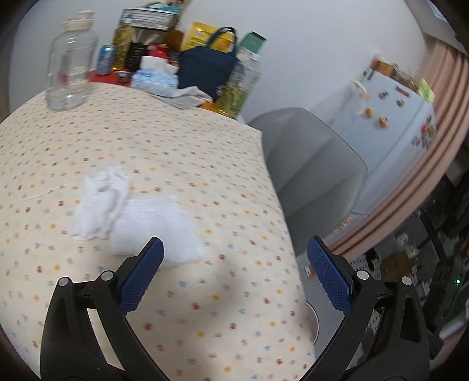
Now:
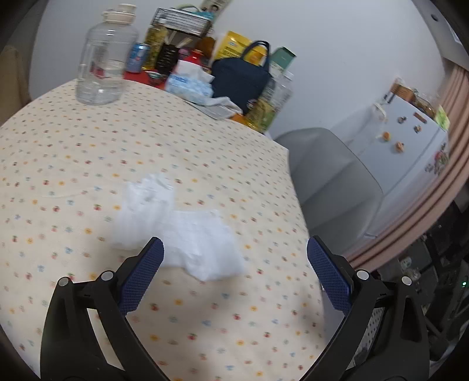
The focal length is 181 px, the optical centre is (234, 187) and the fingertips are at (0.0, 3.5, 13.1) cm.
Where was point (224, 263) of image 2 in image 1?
[179, 249]
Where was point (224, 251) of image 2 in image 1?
[179, 236]
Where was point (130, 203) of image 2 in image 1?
[86, 195]
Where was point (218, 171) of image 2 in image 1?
[179, 157]
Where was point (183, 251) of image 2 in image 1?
[135, 238]
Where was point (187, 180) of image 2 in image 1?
[145, 169]
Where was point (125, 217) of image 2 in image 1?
[82, 210]
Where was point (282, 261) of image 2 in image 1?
[250, 245]
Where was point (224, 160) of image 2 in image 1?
[187, 147]
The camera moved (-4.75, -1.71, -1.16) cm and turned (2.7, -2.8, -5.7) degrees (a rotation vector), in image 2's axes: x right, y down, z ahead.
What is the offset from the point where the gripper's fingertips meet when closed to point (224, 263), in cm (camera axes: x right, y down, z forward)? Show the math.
Same point in image 1: (179, 249)
Lens distortion: too large to triangulate
Depth ~ 20.2 cm
Right of the camera ~ -1.2 cm
Down from the camera ~ 9.0 cm
Offset = (right, down, depth) - fingertips = (-1.2, 9.0, 20.2) - (0.0, 3.5, 13.1) = (-1.2, 5.5, 7.1) cm
Would the fingertips close on that exact spot? no
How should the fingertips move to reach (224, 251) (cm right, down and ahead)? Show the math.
Same point in image 1: (179, 236)
Lens distortion: small
Without the rotation = (179, 236) rotated by (-2.7, 2.8, 5.7) degrees = (183, 239)
Shift in x = 183 - 224 = -41 px
Pixels from centre = 183 - 234 = -51 px
Depth = (focal length * move right - pixels from centre * move ahead) / shift = (181 * (-4.75) - (-51) * (-1.16)) / (-41) = (-859.75 - 59.16) / (-41) = -918.91 / (-41) = 22.4 cm
Right of the camera ~ -1.3 cm
Down from the camera ~ 8.2 cm
Offset = (right, down, depth) - fingertips = (-1.3, 8.2, 22.4) - (0.0, 3.5, 13.1) = (-1.3, 4.7, 9.3) cm
Would the fingertips close on that exact spot? no
